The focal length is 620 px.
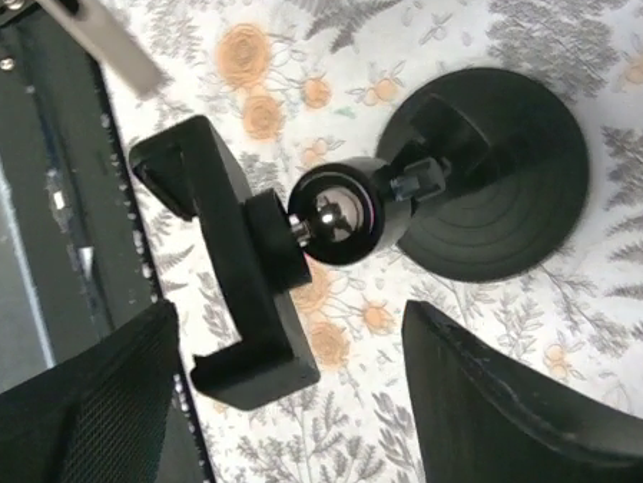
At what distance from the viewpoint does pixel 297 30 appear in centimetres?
37.4

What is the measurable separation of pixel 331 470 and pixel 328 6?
0.941ft

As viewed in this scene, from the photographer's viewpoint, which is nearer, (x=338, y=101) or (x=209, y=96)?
(x=338, y=101)

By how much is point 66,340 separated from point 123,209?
0.122 metres

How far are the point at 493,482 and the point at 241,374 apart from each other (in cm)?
6.6

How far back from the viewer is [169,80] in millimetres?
417

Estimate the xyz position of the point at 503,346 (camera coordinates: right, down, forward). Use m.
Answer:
(0.099, 0.057, 0.343)

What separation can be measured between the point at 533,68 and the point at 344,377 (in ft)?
0.682

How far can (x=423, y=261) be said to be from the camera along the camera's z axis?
35.0 centimetres

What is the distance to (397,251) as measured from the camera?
1.190 feet

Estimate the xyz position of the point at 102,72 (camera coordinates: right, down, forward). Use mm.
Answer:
(-162, -125, 448)

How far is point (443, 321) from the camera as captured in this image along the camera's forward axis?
127mm

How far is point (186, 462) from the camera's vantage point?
446mm

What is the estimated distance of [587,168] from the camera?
30.9 centimetres

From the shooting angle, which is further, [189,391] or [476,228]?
[189,391]

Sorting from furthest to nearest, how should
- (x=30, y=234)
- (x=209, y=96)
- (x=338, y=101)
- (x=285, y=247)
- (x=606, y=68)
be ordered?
(x=30, y=234) > (x=209, y=96) > (x=338, y=101) > (x=606, y=68) > (x=285, y=247)

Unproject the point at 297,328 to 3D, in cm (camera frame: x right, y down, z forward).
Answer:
(-0.6, 2.1, 14.9)

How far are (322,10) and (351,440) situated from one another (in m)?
0.263

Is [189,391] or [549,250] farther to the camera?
[189,391]

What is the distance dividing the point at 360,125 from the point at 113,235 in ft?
0.683

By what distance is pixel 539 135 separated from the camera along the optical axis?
31.3 centimetres

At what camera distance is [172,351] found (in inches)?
5.43

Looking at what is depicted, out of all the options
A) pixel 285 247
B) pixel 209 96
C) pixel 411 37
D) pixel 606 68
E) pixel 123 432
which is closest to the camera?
pixel 123 432
